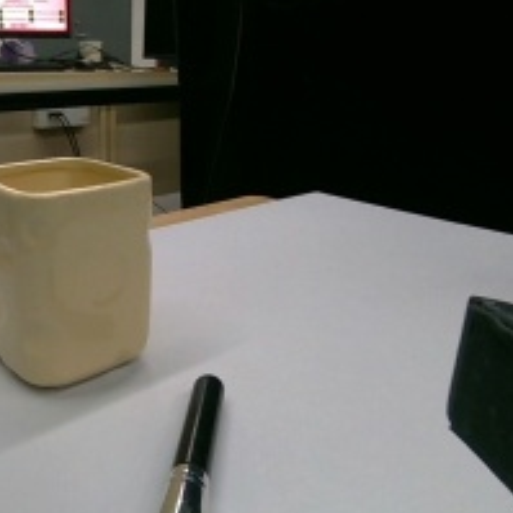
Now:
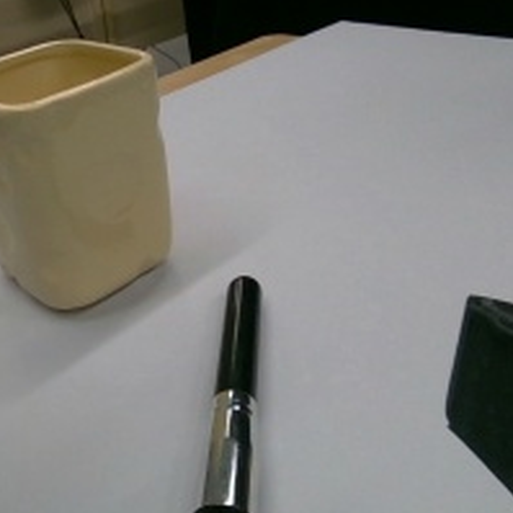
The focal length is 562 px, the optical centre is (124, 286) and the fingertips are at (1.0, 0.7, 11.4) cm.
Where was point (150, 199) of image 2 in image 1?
[133, 297]
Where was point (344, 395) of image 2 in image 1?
[292, 485]
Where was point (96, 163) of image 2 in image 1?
[91, 254]
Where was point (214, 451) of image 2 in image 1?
out of view
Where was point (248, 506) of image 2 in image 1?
out of view
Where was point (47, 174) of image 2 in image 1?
[48, 254]
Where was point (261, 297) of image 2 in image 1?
[223, 394]
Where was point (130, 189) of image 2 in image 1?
[116, 283]
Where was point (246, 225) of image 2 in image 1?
[216, 338]
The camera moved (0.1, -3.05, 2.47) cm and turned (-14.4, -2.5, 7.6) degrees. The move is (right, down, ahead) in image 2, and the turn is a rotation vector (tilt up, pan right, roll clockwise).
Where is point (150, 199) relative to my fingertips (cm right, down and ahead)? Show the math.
Match in image 1: (133, 297)
Lens distortion: small
Corrected for the turn = (133, 297) rotated by (14.4, 2.5, -7.6) degrees = (150, 151)
Disparity in y = 151 − 199 = -48 px
Pixels from centre = 151 − 286 = -135 px
Depth = (focal length × move down − pixels from centre × move ahead) / disparity = (562 × (-3.05) − (-135) × 2.47) / (-48) = (-1714.1 − (-333.45)) / (-48) = -1380.65 / (-48) = 28.8 cm
Right of the camera = (x − centre x) × depth / focal length = (150 − 124) × 28.8 / 562 = 1.3 cm
Down from the camera = (y − centre y) × depth / focal length = (199 − 286) × 28.8 / 562 = -4.5 cm
From the fingertips = (right, down, depth) − fingertips = (1.3, -4.5, 28.8) − (1.0, 0.7, 11.4) = (0.3, -5.2, 17.4) cm
Between the fingers? no
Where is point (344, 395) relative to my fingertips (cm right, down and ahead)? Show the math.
Match in image 1: (292, 485)
Lens distortion: small
Corrected for the turn = (292, 485) rotated by (14.4, 2.5, -7.6) degrees = (325, 314)
Disparity in y = 314 − 395 = -81 px
Pixels from centre = 314 − 286 = 28 px
Depth = (focal length × move down − pixels from centre × move ahead) / disparity = (562 × (-3.05) − 28 × 2.47) / (-81) = (-1714.1 − 69.16) / (-81) = -1783.26 / (-81) = 22.0 cm
Right of the camera = (x − centre x) × depth / focal length = (344 − 124) × 22.0 / 562 = 8.6 cm
Down from the camera = (y − centre y) × depth / focal length = (395 − 286) × 22.0 / 562 = 4.3 cm
From the fingertips = (right, down, depth) − fingertips = (8.6, 4.3, 22.0) − (1.0, 0.7, 11.4) = (7.6, 3.6, 10.6) cm
Between the fingers? no
